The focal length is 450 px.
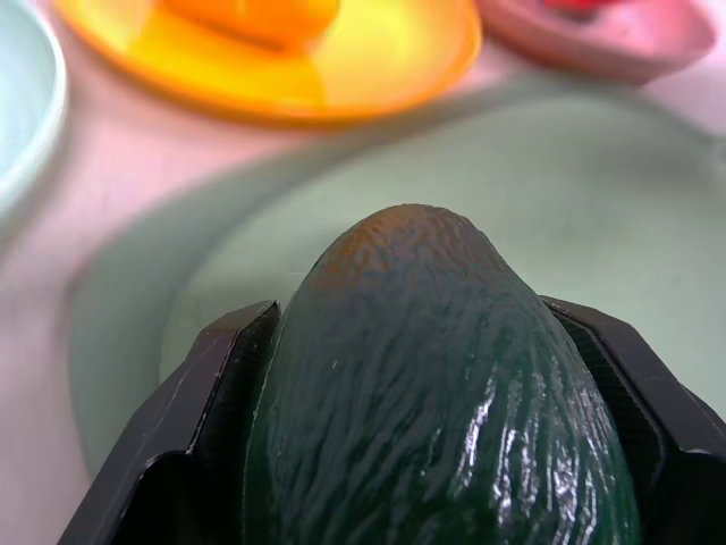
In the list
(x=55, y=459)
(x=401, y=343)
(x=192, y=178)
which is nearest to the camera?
(x=401, y=343)

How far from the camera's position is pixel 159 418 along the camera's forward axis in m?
0.060

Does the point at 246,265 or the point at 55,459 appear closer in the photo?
the point at 55,459

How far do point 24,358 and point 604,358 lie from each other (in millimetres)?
131

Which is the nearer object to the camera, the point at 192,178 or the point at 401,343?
the point at 401,343

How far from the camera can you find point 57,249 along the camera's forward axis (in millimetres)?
128

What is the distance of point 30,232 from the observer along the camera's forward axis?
127 millimetres

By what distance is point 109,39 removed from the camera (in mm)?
161

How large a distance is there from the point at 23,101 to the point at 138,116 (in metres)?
0.035

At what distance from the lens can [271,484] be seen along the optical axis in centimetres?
5.7

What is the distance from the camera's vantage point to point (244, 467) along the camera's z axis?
62 mm

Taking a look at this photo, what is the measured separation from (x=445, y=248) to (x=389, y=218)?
17 millimetres

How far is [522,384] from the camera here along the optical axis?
0.059 metres

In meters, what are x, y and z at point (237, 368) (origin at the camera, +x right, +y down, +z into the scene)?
(-0.020, 0.014, 0.069)

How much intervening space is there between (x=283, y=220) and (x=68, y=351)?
0.070m

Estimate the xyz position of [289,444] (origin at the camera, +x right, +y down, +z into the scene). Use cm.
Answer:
(-0.9, 2.2, 5.7)

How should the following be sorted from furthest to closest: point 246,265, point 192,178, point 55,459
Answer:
point 192,178 → point 246,265 → point 55,459

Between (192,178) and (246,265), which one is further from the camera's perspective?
(192,178)

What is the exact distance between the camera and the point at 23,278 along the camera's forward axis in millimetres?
121

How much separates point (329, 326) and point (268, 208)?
0.305 feet

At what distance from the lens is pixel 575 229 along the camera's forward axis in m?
0.179

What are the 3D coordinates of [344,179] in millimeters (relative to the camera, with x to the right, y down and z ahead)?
(-7, -35, 164)
